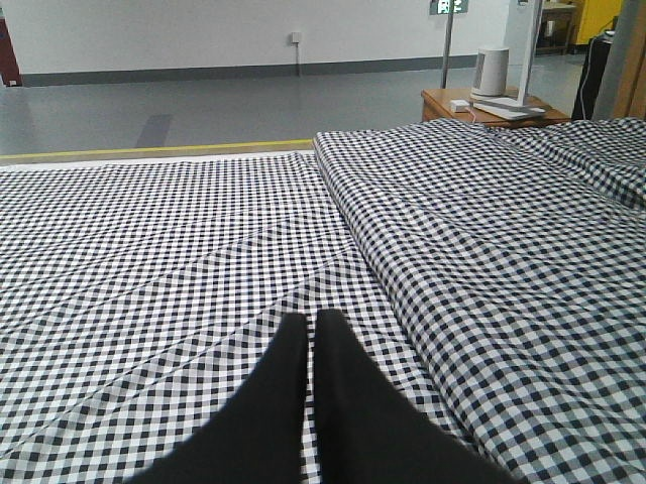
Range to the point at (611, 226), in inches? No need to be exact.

34

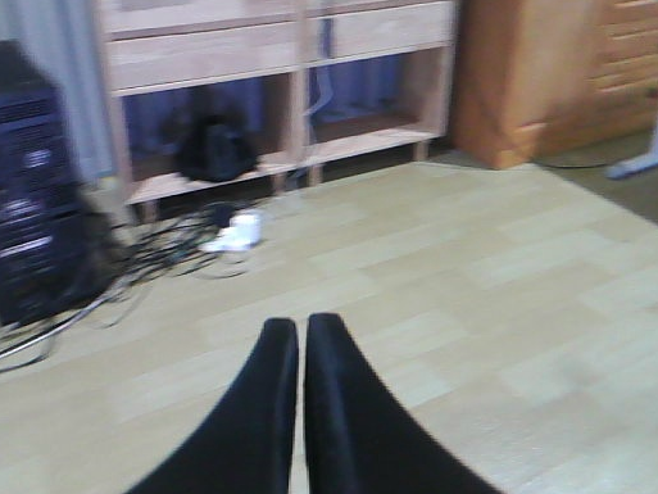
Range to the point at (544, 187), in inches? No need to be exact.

87

